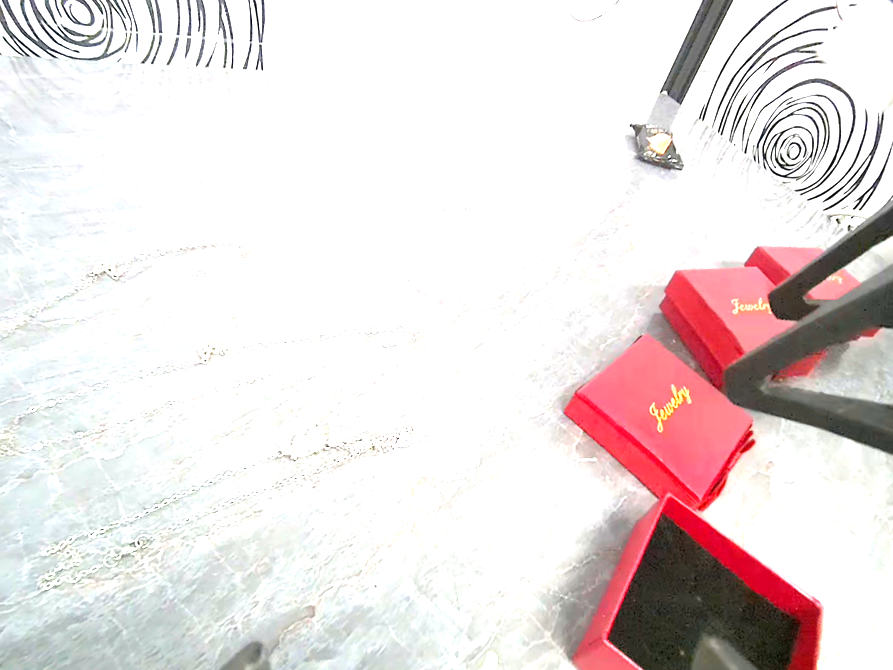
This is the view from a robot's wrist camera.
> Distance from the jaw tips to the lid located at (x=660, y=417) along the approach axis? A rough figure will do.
18 centimeters
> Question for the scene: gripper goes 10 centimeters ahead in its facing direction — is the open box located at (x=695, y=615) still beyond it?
no
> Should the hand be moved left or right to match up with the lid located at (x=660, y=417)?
right
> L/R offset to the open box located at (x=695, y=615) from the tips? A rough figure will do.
9 centimeters right
